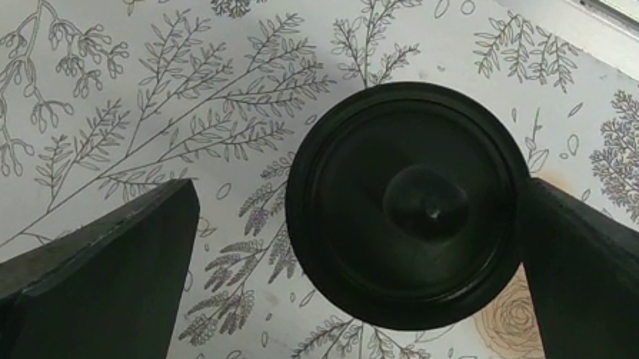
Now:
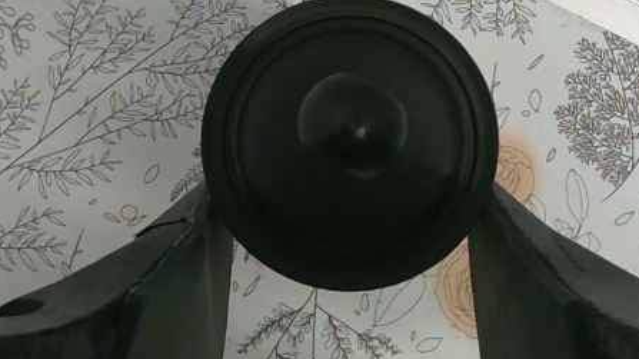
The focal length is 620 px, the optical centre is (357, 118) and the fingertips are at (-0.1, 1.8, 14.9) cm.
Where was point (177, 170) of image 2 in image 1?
[246, 190]
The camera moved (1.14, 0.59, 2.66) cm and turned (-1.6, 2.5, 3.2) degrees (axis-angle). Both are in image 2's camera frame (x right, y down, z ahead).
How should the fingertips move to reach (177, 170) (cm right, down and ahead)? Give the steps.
Match in image 1: (246, 190)
Lens distortion: small
Corrected for the turn = (246, 190) rotated by (1.6, -2.5, -3.2) degrees = (222, 180)
Shift in x = 222 - 177 = 45 px
Pixels from centre = 222 - 357 = -135 px
Depth = (focal length × move right - pixels from centre × move ahead) / shift = (620 × 1.14 - (-135) × 2.66) / 45 = (706.8 - (-359.1)) / 45 = 1065.9 / 45 = 23.7 cm
Right of the camera = (x - centre x) × depth / focal length = (177 - 357) × 23.7 / 620 = -6.9 cm
Down from the camera = (y - centre y) × depth / focal length = (170 - 118) × 23.7 / 620 = 2.0 cm
Offset = (right, down, depth) - fingertips = (-6.9, 2.0, 23.7) - (-0.1, 1.8, 14.9) = (-6.8, 0.2, 8.8) cm
Is that point where the fingertips would close? no
